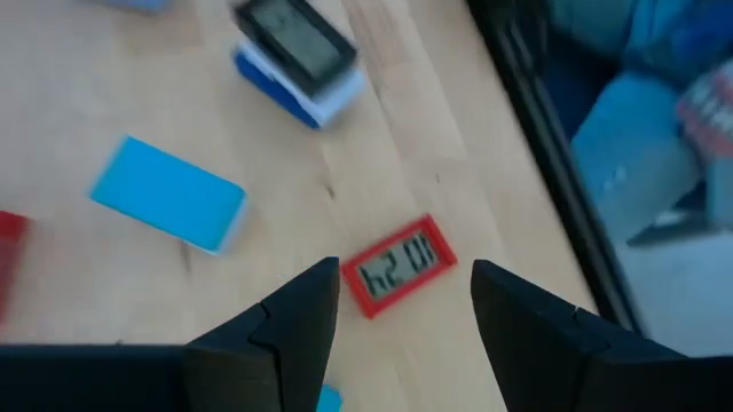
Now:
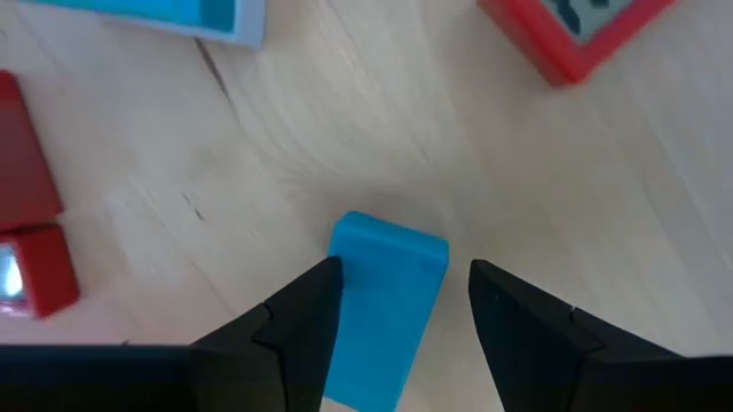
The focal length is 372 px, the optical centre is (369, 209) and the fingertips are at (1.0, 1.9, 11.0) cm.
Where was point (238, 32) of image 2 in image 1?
[217, 251]
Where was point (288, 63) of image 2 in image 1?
[233, 268]
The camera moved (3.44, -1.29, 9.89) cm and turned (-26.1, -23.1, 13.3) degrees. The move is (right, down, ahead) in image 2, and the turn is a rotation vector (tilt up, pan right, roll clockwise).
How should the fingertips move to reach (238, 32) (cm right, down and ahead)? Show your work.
In image 1: (217, 251)
Lens distortion: small
Without the rotation = (217, 251) rotated by (26.1, 23.1, -13.3) degrees = (366, 95)
Disparity in x = 366 − 238 = 128 px
Pixels from centre = 366 − 369 = -3 px
Depth = (focal length × move right − pixels from centre × move ahead) / disparity = (372 × 3.44 − (-3) × 9.89) / 128 = (1279.68 − (-29.67)) / 128 = 1309.35 / 128 = 10.2 cm
Right of the camera = (x − centre x) × depth / focal length = (238 − 369) × 10.2 / 372 = -3.6 cm
Down from the camera = (y − centre y) × depth / focal length = (32 − 209) × 10.2 / 372 = -4.9 cm
From the fingertips = (right, down, depth) − fingertips = (-3.6, -4.9, 10.2) − (1.0, 1.9, 11.0) = (-4.6, -6.8, -0.8) cm
Is that point where the fingertips would close? no
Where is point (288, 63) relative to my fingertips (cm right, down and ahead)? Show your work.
In image 1: (233, 268)
Lens distortion: small
Without the rotation = (233, 268) rotated by (26.1, 23.1, -13.3) degrees = (385, 107)
Disparity in x = 385 − 288 = 97 px
Pixels from centre = 385 − 369 = 16 px
Depth = (focal length × move right − pixels from centre × move ahead) / disparity = (372 × 3.44 − 16 × 9.89) / 97 = (1279.68 − 158.24) / 97 = 1121.44 / 97 = 11.6 cm
Right of the camera = (x − centre x) × depth / focal length = (288 − 369) × 11.6 / 372 = -2.5 cm
Down from the camera = (y − centre y) × depth / focal length = (63 − 209) × 11.6 / 372 = -4.6 cm
From the fingertips = (right, down, depth) − fingertips = (-2.5, -4.6, 11.6) − (1.0, 1.9, 11.0) = (-3.5, -6.5, 0.6) cm
Is that point where the fingertips would close? no
